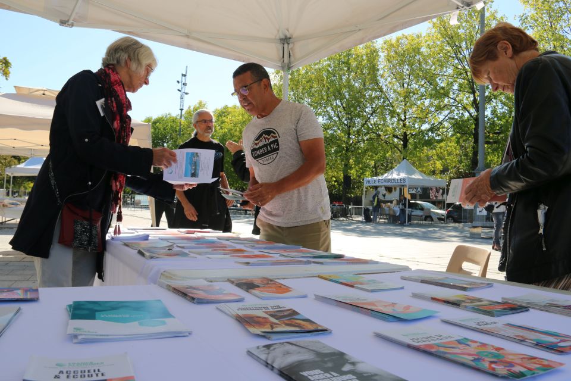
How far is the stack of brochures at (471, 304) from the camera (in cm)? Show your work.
Edge pixels: (412, 293), (520, 313)
Physical size ~ 28.0 cm
Apparent size = sqrt((520 - 412)**2 + (313 - 293)**2) = 110 px
Focal length ~ 440 px
Depth = focal length * physical size / apparent size = 440 * 28.0 / 110 = 112.0 cm
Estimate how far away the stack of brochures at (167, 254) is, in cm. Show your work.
Edge pixels: (138, 253), (189, 254)
Physical size ~ 21.2 cm
Apparent size = sqrt((189 - 138)**2 + (254 - 253)**2) = 51 px
Depth = focal length * physical size / apparent size = 440 * 21.2 / 51 = 182.9 cm
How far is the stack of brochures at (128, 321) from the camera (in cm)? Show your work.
Edge pixels: (67, 334), (190, 331)
Physical size ~ 24.0 cm
Apparent size = sqrt((190 - 67)**2 + (334 - 331)**2) = 123 px
Depth = focal length * physical size / apparent size = 440 * 24.0 / 123 = 85.9 cm
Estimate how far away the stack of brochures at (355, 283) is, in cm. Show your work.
Edge pixels: (318, 276), (403, 288)
Physical size ~ 26.8 cm
Apparent size = sqrt((403 - 318)**2 + (288 - 276)**2) = 86 px
Depth = focal length * physical size / apparent size = 440 * 26.8 / 86 = 137.1 cm
